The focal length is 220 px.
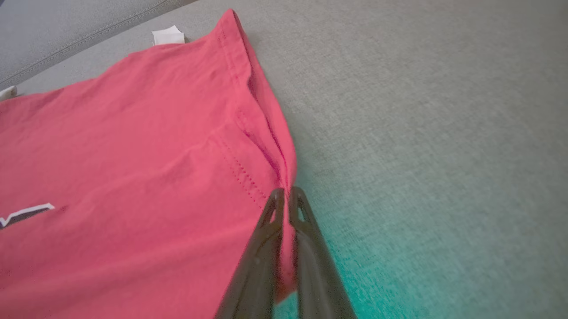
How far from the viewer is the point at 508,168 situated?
11.4 centimetres

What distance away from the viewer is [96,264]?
0.375 feet

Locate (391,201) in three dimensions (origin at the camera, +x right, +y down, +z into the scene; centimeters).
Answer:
(5.6, 1.3, 11.3)

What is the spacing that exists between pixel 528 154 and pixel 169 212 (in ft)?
0.660

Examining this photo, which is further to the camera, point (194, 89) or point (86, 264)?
point (194, 89)

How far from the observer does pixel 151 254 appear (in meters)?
0.111

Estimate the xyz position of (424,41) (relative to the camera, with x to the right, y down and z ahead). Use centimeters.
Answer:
(11.0, -10.7, 16.7)

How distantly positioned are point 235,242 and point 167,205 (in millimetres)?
45

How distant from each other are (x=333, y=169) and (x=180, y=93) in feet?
0.424

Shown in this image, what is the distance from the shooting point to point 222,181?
0.390ft

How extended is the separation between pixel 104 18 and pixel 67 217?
18.25 inches

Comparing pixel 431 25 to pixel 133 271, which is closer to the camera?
pixel 133 271

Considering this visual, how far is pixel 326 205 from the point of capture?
0.116 m

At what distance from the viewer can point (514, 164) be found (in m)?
0.114

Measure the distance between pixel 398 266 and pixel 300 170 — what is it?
6.8 centimetres

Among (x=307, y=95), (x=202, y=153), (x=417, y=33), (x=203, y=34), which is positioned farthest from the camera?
(x=203, y=34)

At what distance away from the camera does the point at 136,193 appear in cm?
12.3

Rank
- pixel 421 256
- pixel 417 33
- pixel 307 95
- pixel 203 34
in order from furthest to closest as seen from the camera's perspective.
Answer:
pixel 203 34
pixel 417 33
pixel 307 95
pixel 421 256

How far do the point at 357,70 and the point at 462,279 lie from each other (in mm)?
142

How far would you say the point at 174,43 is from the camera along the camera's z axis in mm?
194

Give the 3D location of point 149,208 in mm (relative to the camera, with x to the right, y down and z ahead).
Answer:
(-74, 17, 119)

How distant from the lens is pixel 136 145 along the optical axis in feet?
0.489

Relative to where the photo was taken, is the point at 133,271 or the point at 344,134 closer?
the point at 133,271
